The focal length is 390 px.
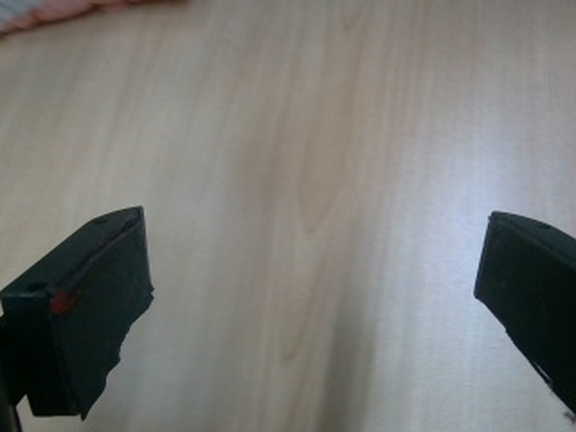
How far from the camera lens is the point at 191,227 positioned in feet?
0.625

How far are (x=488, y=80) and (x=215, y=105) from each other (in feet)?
0.481

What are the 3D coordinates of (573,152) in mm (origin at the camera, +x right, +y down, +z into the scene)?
(136, -30, 189)

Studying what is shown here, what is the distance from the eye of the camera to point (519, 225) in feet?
0.280

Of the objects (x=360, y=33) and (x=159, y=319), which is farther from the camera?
(x=360, y=33)

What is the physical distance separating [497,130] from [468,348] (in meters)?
0.107

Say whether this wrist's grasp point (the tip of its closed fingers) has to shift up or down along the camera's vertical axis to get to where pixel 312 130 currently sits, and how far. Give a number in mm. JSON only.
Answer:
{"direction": "up", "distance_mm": 51}

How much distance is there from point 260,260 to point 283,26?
5.67 inches

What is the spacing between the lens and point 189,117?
21.4 cm

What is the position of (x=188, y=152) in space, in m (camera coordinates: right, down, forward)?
(-0.053, -0.034, 0.206)

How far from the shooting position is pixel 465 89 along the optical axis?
206 millimetres

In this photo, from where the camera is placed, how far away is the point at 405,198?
0.187m

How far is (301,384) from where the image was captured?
0.161 meters

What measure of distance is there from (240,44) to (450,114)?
0.413 feet

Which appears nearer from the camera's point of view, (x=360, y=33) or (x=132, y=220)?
(x=132, y=220)

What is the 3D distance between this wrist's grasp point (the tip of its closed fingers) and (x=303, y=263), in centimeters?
6.8

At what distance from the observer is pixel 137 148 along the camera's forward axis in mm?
210

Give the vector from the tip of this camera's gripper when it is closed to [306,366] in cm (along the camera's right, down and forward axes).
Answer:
(0.1, 5.6, 5.0)

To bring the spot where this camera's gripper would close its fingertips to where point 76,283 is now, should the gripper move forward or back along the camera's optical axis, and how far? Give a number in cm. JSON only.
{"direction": "back", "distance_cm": 4.6}

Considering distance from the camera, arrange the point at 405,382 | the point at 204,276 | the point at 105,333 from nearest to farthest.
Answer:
1. the point at 105,333
2. the point at 405,382
3. the point at 204,276

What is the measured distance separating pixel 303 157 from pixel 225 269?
68mm

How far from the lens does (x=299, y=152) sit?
0.200 metres

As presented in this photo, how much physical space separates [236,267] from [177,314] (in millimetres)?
34

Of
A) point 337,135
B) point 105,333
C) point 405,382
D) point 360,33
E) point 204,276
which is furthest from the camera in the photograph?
point 360,33

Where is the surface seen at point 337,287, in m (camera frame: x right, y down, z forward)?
(0.022, 0.032, 0.174)

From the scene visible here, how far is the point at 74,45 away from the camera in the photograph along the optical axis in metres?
0.242

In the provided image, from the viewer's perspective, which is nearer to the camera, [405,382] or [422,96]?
[405,382]
